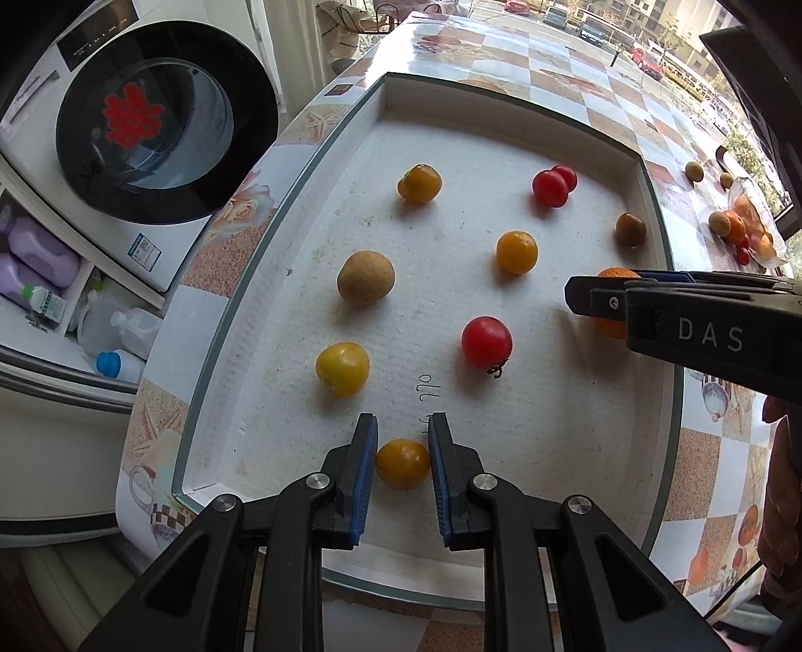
[request] If image x increased to the left instead, would the x of the small yellow tomato located at (344,365) minus the x of the orange located at (614,329) be negative or positive?
[reply] positive
[request] Counting the small yellow tomato located at (344,365) and the orange located at (614,329), how many lie further left in the image than the orange located at (614,329): one or none?
[reply] one
[request] The white tray located at (580,415) should sit in the middle of the final image. Adding canvas is not allowed, only trimming: which side, left or right?
[reply] left
